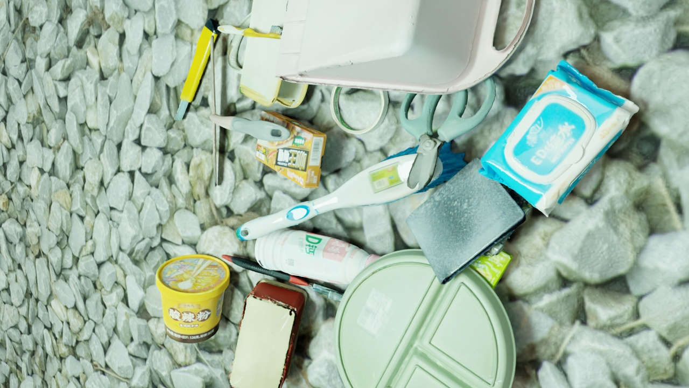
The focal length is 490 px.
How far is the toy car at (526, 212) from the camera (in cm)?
56.0
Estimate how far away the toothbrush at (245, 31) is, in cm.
69.6
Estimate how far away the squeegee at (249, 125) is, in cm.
71.7
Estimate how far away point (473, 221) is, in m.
0.55
